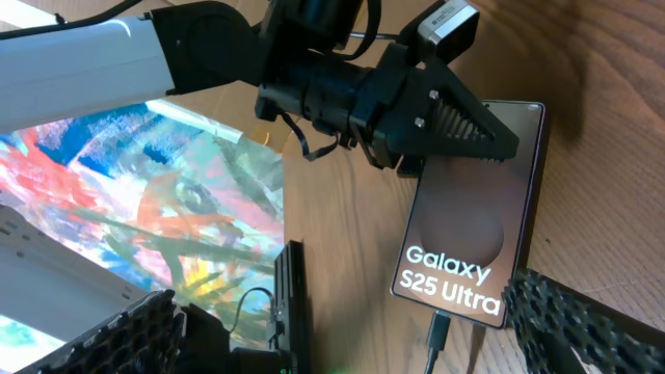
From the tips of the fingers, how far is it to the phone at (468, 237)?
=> Close to 170 millimeters.
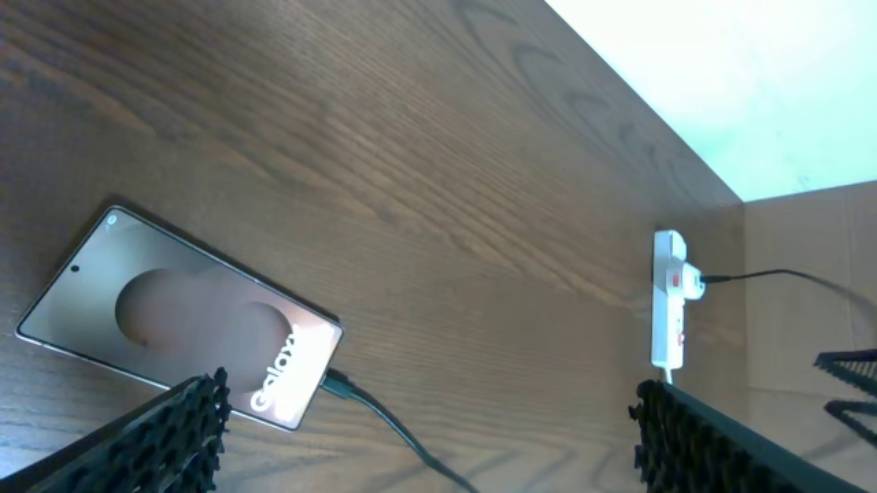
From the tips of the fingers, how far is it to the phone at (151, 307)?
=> Close to 226 millimeters.
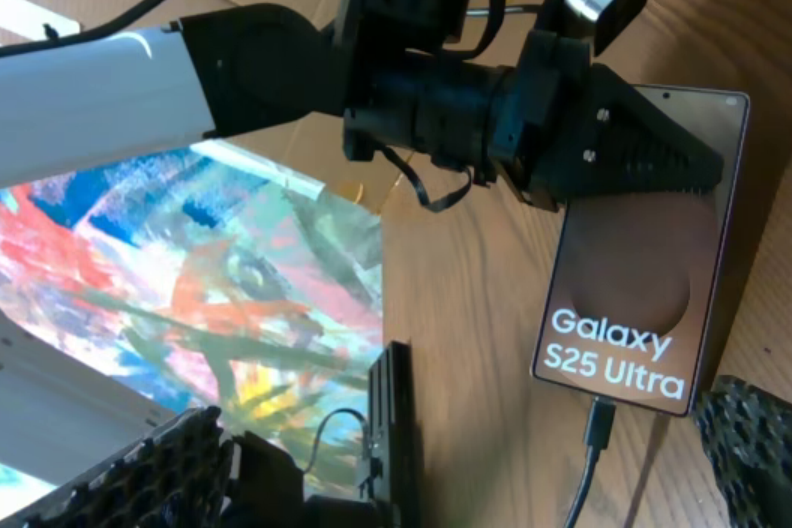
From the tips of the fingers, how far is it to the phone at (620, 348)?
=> Close to 169 millimeters.
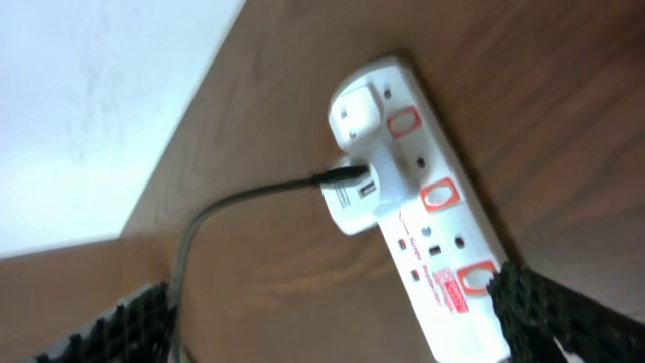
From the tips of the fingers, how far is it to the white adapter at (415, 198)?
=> Close to 120 millimeters.
